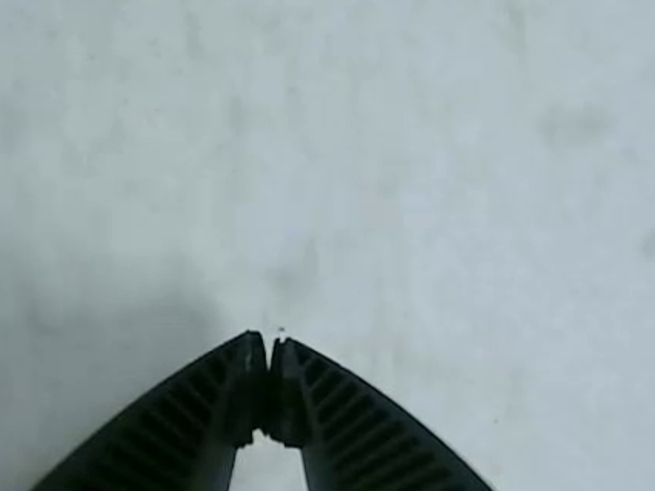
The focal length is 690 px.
Please tell me the depth of the surface at (x=111, y=194) as seen from the camera. Measure in centimeters. Reply in plain English.
Answer:
The distance between the lens and the surface at (x=111, y=194) is 13.3 centimetres.
Range to the surface at (x=611, y=143)? Measure in centimeters. Reply in plain English.
Answer:
From the viewpoint of this photo, the surface at (x=611, y=143) is 16.9 centimetres away.
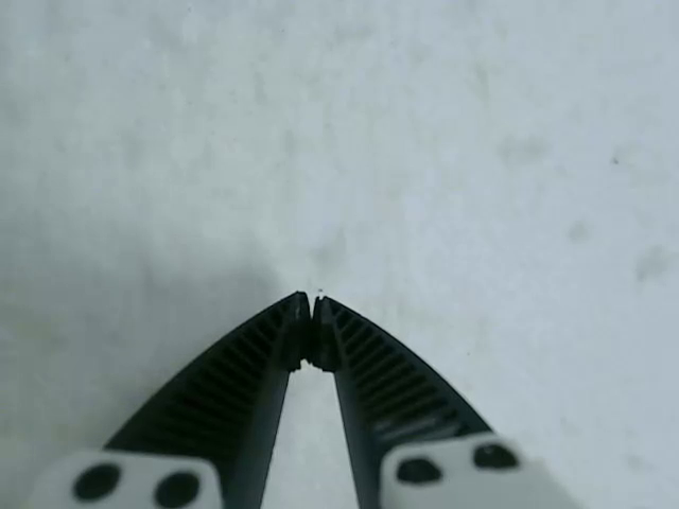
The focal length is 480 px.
Please tell me the depth of the surface at (x=608, y=450) as seen from the camera. Measure in centimeters. Reply in plain English.
Answer:
The distance between the lens and the surface at (x=608, y=450) is 16.9 centimetres.
Range to the surface at (x=537, y=295)? Measure in centimeters. Reply in plain English.
Answer:
From the viewpoint of this photo, the surface at (x=537, y=295) is 16.3 centimetres away.
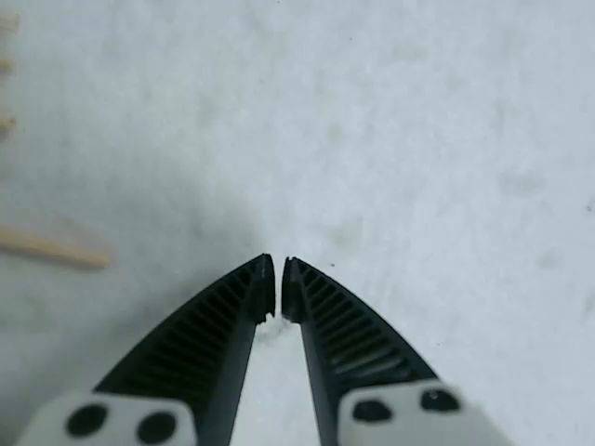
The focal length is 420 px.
Please tell me the depth of the surface at (x=383, y=16) as seen from the camera. Measure in centimeters. Reply in plain English.
Answer:
The distance between the lens and the surface at (x=383, y=16) is 14.7 centimetres.
Range to the surface at (x=292, y=376)? Measure in centimeters. Reply in plain English.
Answer:
From the viewpoint of this photo, the surface at (x=292, y=376) is 13.9 centimetres away.
